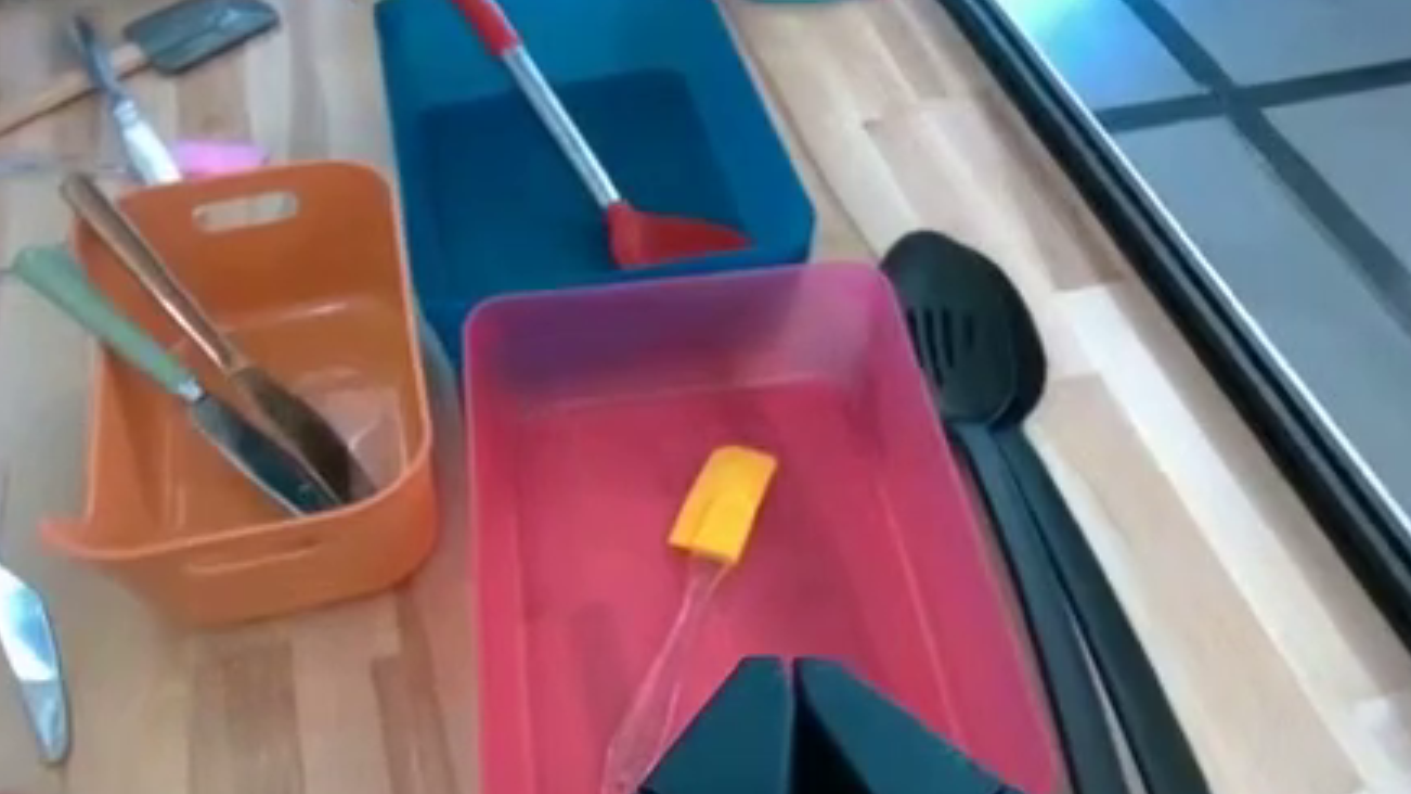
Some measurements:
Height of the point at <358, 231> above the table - 0.049 m
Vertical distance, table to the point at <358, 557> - 0.033 m
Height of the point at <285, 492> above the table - 0.017 m
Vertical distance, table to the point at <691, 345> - 0.024 m
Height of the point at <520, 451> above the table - 0.000 m
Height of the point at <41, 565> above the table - 0.000 m
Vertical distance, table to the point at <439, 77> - 0.018 m
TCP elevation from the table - 0.291 m
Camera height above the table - 0.392 m
